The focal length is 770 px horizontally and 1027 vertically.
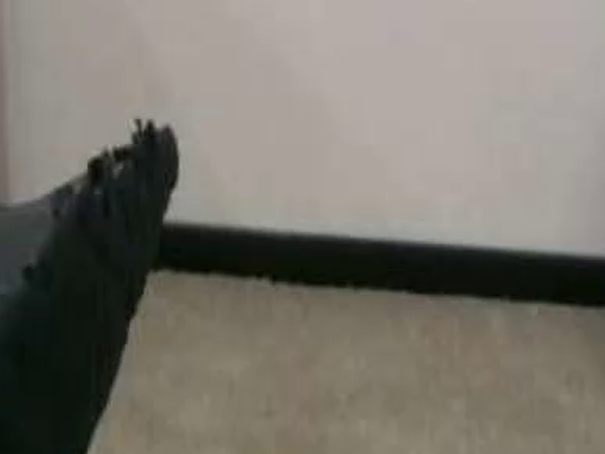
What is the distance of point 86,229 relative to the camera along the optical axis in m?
0.095

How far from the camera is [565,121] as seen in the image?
862 millimetres

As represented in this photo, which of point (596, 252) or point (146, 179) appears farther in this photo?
point (596, 252)

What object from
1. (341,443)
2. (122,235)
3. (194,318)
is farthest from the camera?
(194,318)

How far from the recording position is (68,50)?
908mm

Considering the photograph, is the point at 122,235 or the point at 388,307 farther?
the point at 388,307

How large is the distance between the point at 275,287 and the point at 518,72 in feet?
1.115

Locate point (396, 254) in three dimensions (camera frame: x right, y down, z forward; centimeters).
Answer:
(11.4, 2.3, 91.9)

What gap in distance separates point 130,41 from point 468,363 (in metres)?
0.461

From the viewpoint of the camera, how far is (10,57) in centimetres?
91.8

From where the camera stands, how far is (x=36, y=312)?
85mm

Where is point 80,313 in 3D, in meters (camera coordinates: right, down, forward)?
(-0.025, 0.007, 0.093)

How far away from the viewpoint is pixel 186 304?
89.1cm

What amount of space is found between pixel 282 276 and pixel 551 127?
34.5 cm

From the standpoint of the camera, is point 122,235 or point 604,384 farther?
point 604,384

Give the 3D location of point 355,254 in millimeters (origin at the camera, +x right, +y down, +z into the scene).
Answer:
(66, 23, 923)

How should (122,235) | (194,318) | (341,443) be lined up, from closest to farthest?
(122,235), (341,443), (194,318)

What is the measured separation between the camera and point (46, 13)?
0.900 meters

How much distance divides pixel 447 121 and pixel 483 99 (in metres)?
0.046

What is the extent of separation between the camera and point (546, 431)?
71.7cm

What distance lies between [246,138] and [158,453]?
31.5cm

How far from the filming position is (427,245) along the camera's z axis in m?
0.915

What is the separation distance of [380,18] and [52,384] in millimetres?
801
